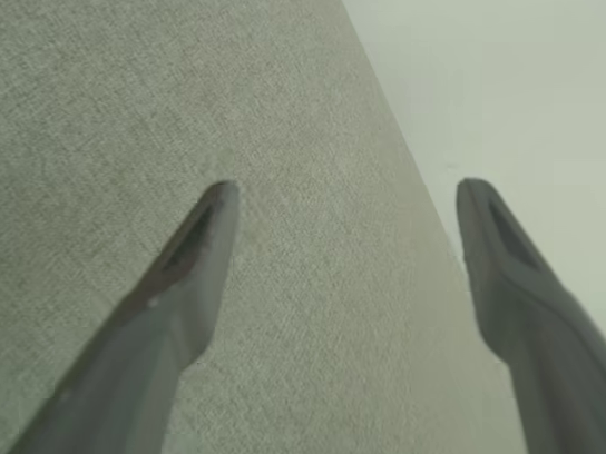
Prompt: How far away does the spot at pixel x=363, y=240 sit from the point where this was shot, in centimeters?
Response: 31 cm

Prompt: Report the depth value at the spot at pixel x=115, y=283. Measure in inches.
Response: 7 in

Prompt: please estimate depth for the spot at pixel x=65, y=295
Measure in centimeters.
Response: 16 cm

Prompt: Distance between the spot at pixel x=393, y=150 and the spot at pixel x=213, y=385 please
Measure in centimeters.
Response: 26 cm

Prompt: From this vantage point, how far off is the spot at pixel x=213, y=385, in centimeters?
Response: 19 cm

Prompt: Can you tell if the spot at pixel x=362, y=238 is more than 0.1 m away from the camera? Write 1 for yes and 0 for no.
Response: 1

